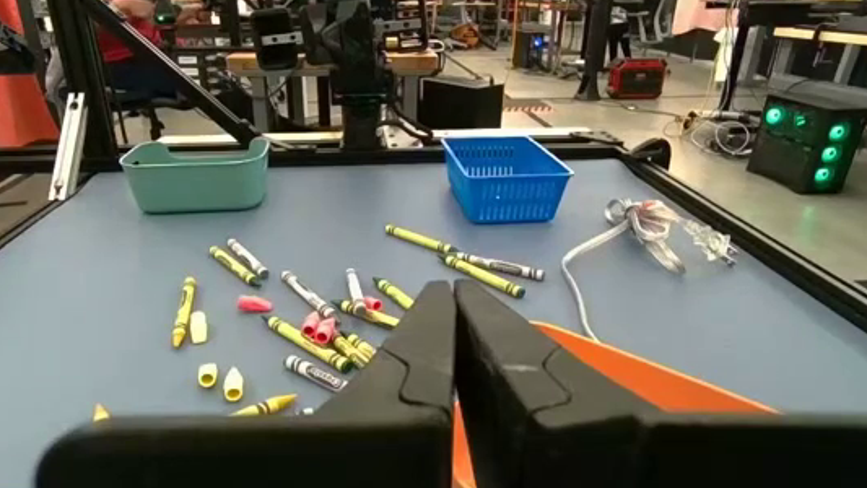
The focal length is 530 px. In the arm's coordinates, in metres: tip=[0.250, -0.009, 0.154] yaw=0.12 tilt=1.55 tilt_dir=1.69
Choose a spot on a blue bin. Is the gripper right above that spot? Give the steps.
Blue bin: pixel (508, 178)
Where the gripper would land: below the image
Error right in the image ≈ 0.097 m
Error up in the image ≈ 0.409 m
Image right, in the arm's axes = (cos(yaw), sin(yaw)) = (cos(0.12), sin(0.12)) = (0.993, 0.120)
Image up, in the arm's axes = (-sin(yaw), cos(yaw)) = (-0.120, 0.993)
Move = error right × image right + error up × image up = 0.097 × (0.993, 0.120) + 0.409 × (-0.120, 0.993) = (0.047, 0.418) m
New position = tip + move = (0.250, -0.009) + (0.047, 0.418) = (0.297, 0.409) m
Distance to move = √(0.047² + 0.418²) = 0.421 m
Lined up (within 0.02 m)? 0.421 ≥ 0.02, so no
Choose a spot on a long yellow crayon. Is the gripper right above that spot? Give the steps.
Long yellow crayon: pixel (327, 355)
Where the gripper would land: below the image
Error right in the image ≈ -0.057 m
Error up in the image ≈ 0.198 m
Image right, in the arm's axes = (cos(yaw), sin(yaw)) = (cos(0.12), sin(0.12)) = (0.993, 0.120)
Image up, in the arm's axes = (-sin(yaw), cos(yaw)) = (-0.120, 0.993)
Move = error right × image right + error up × image up = -0.057 × (0.993, 0.120) + 0.198 × (-0.120, 0.993) = (-0.080, 0.190) m
New position = tip + move = (0.250, -0.009) + (-0.080, 0.190) = (0.170, 0.181) m
Distance to move = √((-0.080)² + 0.190²) = 0.206 m
Lined up (within 0.02 m)? 0.206 ≥ 0.02, so no
